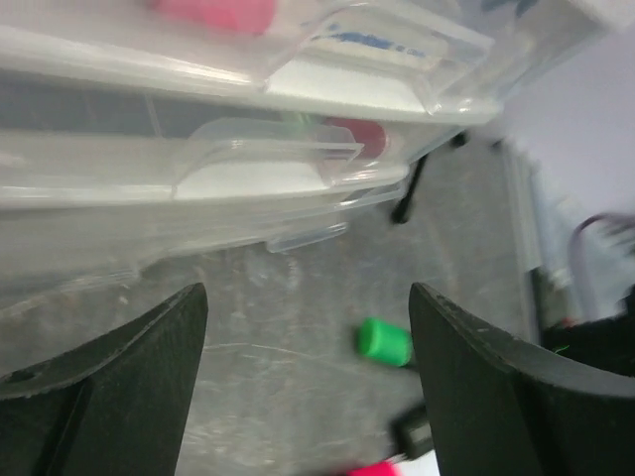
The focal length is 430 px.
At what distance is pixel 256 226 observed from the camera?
25.7cm

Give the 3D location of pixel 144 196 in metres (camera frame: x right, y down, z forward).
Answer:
(-0.061, -0.015, 0.151)

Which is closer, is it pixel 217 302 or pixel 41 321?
pixel 41 321

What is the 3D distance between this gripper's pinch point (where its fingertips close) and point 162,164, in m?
0.069

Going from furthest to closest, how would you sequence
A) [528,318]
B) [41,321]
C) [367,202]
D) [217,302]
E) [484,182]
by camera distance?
[484,182] > [528,318] > [367,202] > [217,302] > [41,321]

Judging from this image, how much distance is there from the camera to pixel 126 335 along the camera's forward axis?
0.097 m

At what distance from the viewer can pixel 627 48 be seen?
489 millimetres

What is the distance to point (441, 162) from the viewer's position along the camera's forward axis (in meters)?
0.466

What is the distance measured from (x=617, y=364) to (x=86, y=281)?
0.422 m

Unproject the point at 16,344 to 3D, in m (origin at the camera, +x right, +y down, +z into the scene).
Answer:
(-0.123, 0.043, 0.172)

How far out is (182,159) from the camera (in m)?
0.155

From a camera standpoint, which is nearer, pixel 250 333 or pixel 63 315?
pixel 63 315

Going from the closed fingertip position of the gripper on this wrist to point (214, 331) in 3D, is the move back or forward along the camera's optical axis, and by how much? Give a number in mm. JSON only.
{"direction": "forward", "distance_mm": 78}

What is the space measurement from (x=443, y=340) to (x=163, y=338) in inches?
2.78

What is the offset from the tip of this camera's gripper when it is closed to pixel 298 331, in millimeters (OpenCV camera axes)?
(-8, 38, 113)

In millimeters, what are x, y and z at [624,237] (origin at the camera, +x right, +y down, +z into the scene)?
(527, -1, 735)

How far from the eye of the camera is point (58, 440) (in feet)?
0.201

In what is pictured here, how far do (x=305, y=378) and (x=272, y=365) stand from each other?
0.076 feet

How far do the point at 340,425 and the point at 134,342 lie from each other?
19.2 centimetres

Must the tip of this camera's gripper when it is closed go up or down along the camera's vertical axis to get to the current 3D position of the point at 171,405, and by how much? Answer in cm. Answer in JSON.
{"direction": "down", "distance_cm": 2.4}

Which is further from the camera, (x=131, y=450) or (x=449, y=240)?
(x=449, y=240)

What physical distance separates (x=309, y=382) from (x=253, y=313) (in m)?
0.053

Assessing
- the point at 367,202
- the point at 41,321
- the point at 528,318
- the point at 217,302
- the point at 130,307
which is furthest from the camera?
the point at 528,318

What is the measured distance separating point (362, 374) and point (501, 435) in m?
0.210

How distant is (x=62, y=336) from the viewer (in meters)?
0.183

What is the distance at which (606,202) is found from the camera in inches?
26.88

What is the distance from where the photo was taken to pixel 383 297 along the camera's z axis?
32.2cm
